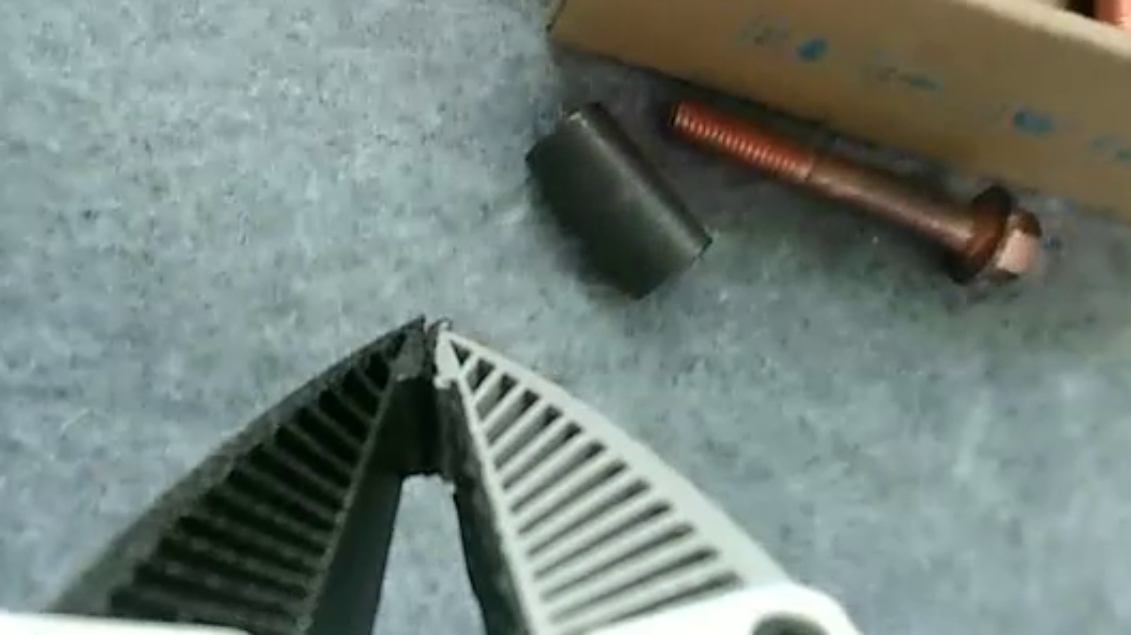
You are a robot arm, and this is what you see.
Estimate the true distance between the loose bolt at (851,182) and the loose sleeve at (616,202).
(A) 2 inches (B) 3 inches
(A) 2 inches
